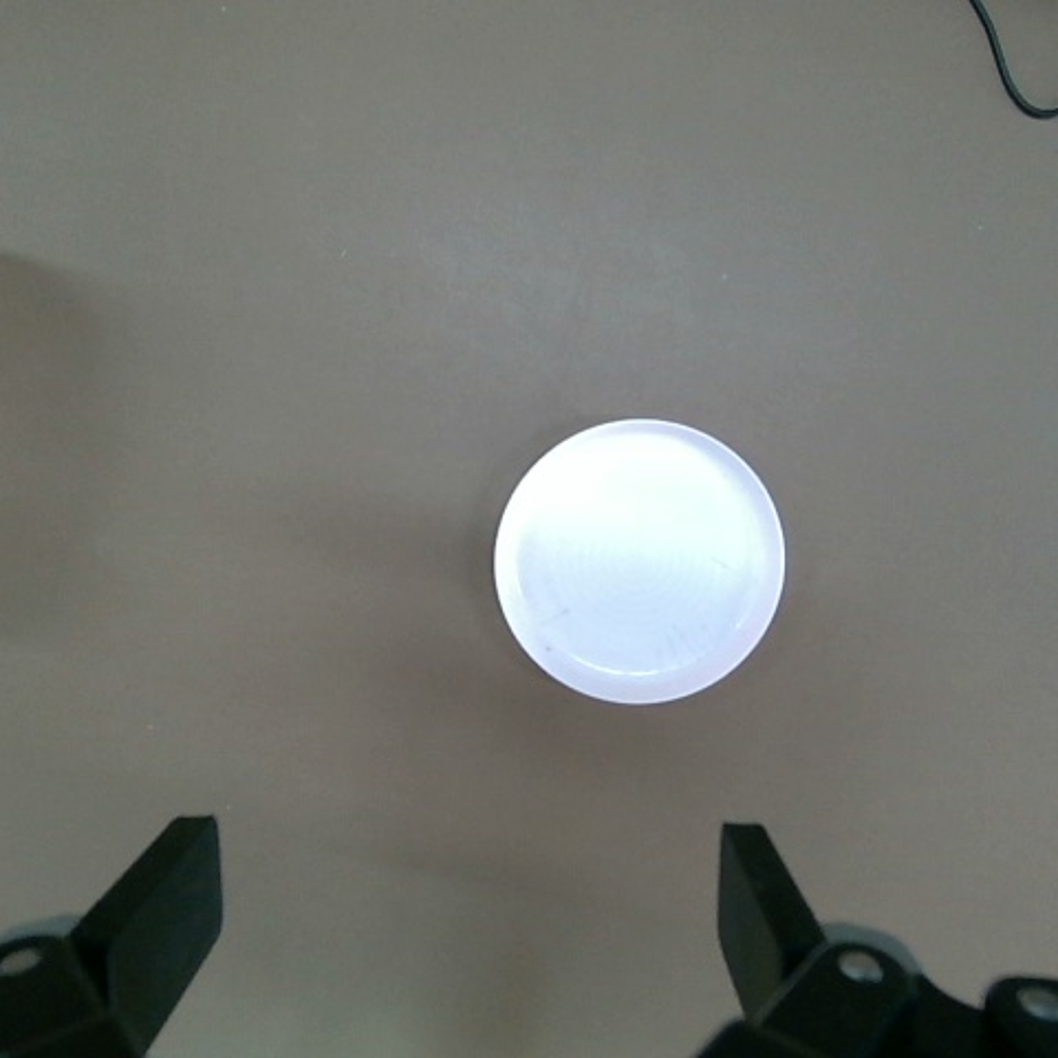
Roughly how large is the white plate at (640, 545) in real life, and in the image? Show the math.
Actual size ≈ 18.7 cm
Edges: (575, 689), (703, 435)
Size in the image = sqrt((703 - 575)^2 + (689 - 435)^2) = 284 px
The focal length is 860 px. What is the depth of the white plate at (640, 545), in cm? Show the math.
Distance from the camera = focal length * actual size / size in the image = 860 * 18.7 / 284 = 56.6 cm
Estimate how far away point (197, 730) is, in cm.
59.2
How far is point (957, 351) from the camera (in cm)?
53.7
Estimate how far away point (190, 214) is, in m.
0.54
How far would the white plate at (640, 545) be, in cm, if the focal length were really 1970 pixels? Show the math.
Distance from the camera = focal length * actual size / size in the image = 1970 * 18.7 / 284 = 129.7 cm
